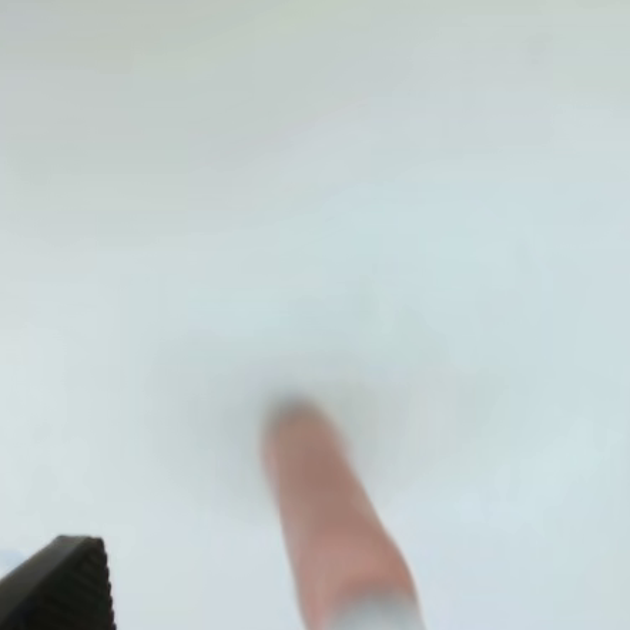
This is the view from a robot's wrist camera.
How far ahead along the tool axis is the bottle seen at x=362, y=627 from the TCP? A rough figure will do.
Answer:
6 centimetres more.
